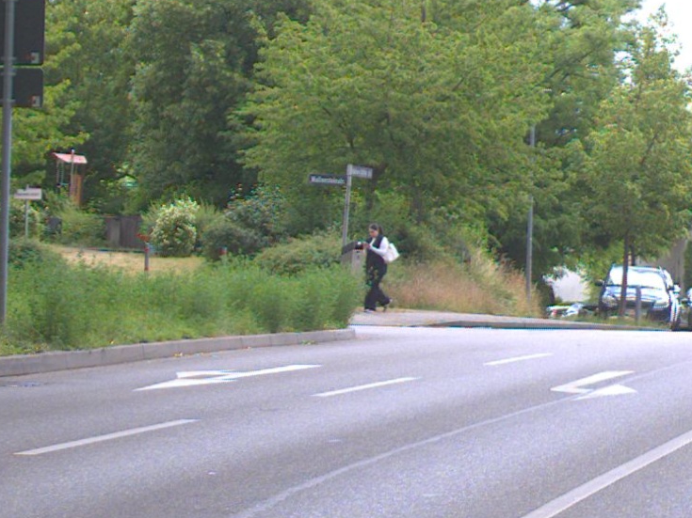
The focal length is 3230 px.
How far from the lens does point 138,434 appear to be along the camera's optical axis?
18294 mm

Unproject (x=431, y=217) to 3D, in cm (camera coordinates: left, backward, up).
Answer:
(-183, -6887, 87)

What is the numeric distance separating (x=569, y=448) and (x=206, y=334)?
1198 cm

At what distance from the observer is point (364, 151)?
213 feet

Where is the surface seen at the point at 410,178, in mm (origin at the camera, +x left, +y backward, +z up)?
(-1324, -65815, 1650)

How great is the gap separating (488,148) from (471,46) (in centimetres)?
213

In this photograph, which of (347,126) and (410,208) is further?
(410,208)

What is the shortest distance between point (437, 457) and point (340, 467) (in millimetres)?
838

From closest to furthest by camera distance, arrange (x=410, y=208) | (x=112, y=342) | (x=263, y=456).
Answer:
(x=263, y=456) < (x=112, y=342) < (x=410, y=208)

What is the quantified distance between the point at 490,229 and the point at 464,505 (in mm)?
63536

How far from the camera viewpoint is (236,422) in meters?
19.4

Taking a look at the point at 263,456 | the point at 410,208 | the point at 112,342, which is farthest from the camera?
the point at 410,208

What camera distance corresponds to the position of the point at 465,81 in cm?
6673

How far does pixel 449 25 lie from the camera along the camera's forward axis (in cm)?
6629

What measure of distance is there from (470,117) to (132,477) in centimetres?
5081

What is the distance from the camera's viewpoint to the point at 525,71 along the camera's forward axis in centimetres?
7577

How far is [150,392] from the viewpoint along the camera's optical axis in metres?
22.6

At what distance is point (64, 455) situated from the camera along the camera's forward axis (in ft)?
54.6

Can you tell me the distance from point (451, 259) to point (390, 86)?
4.66 meters

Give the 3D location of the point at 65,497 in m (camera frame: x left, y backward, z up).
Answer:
(1.25, -14.50, -1.06)

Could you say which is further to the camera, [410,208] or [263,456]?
[410,208]

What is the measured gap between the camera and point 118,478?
1561cm
